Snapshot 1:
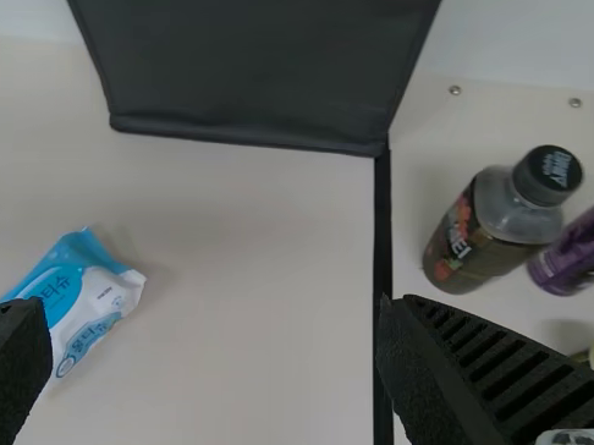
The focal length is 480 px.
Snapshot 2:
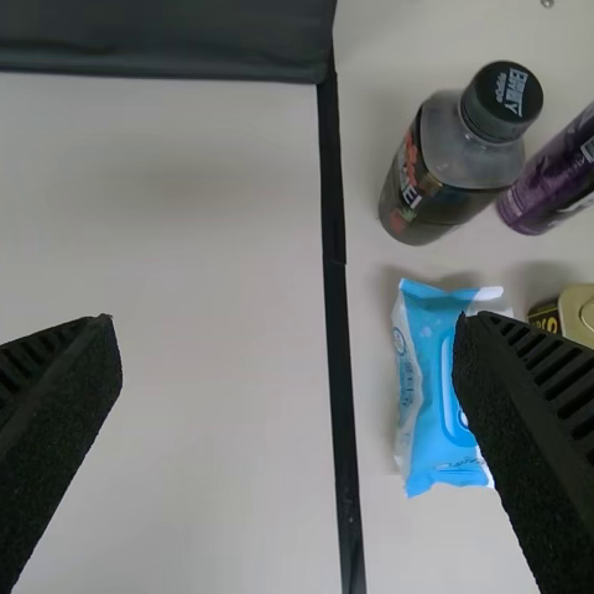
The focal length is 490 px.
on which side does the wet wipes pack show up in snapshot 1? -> left
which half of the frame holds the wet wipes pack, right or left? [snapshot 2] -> right
